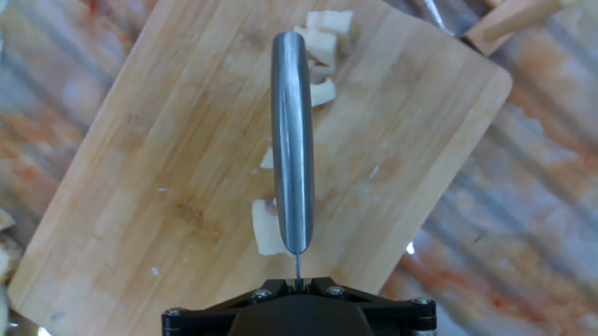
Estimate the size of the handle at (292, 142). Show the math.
Actual size ≈ 8.6 cm
Endpoints: (288, 32), (297, 254)
Size in the image = √((297 − 288)² + (254 − 32)²) = 222 px
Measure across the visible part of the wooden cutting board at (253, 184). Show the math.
Actual size ≈ 23.6 cm
Endpoints: (104, 104), (395, 262)
Size in the image = √((395 − 104)² + (262 − 104)²) = 331 px
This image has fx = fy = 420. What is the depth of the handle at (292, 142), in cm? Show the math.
Depth = focal length × actual size ÷ size in the image = 420 × 8.6 ÷ 222 = 16.3 cm
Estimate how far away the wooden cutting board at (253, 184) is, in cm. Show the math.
Depth = focal length × actual size ÷ size in the image = 420 × 23.6 ÷ 331 = 29.9 cm
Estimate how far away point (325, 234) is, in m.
0.303
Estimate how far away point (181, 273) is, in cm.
31.2
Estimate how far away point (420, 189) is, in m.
0.297
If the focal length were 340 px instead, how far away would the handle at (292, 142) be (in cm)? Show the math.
Depth = focal length × actual size ÷ size in the image = 340 × 8.6 ÷ 222 = 13.2 cm
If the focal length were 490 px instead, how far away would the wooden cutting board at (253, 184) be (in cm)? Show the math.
Depth = focal length × actual size ÷ size in the image = 490 × 23.6 ÷ 331 = 34.9 cm
